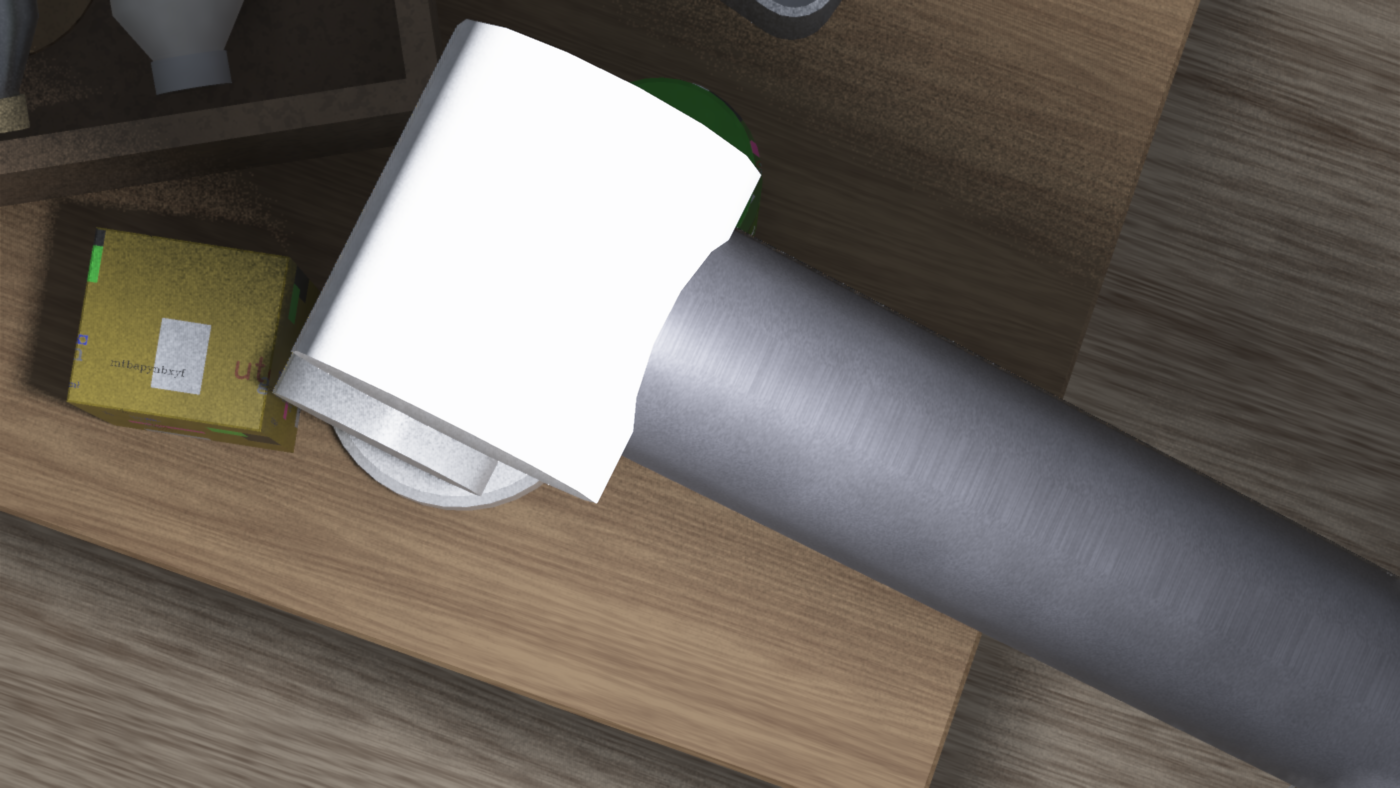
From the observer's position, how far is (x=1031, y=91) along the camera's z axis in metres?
1.480

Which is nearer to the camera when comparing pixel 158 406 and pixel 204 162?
pixel 158 406

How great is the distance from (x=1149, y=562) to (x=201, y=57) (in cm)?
61.3

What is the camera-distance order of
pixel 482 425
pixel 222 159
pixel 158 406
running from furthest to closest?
pixel 222 159 > pixel 158 406 > pixel 482 425

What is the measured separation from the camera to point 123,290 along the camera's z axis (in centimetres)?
135.7

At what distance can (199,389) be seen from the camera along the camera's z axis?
1.353m

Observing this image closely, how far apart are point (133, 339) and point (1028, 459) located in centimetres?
53.4

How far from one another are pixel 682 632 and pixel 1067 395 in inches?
27.73

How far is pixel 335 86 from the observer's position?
147.6 centimetres

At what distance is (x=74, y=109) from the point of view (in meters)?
1.475

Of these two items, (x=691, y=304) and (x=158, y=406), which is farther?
(x=158, y=406)

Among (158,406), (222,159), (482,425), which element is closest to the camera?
(482,425)

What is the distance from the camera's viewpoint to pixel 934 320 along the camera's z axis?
4.828 ft

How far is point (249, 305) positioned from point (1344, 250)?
94.8 cm

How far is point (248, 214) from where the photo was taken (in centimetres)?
147.5

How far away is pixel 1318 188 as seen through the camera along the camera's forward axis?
6.999ft

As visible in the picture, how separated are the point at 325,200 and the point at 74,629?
0.701m

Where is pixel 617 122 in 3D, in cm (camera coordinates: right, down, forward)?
(-1.9, -6.3, 85.0)

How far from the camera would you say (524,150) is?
2.787 ft

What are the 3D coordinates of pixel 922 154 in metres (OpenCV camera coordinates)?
(0.090, -0.097, 1.477)

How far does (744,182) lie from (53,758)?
130.8 centimetres

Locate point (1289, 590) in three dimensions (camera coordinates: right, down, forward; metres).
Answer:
(0.153, 0.051, 0.943)
